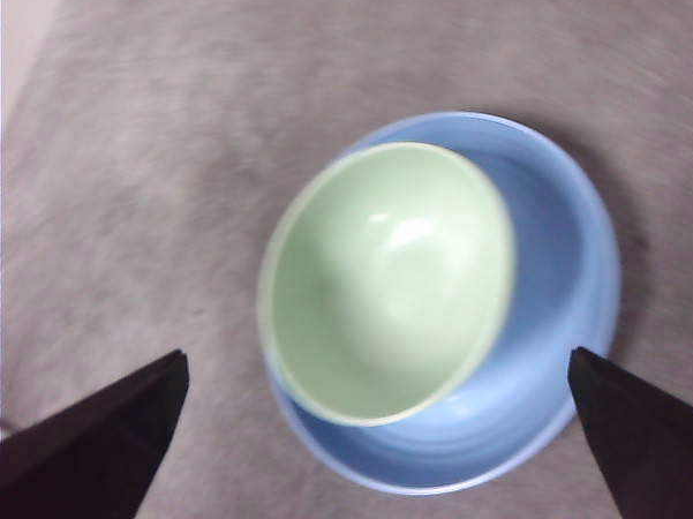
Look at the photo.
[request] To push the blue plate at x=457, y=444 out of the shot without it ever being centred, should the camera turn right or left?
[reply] left
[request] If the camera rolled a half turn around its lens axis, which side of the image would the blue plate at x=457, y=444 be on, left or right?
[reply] left
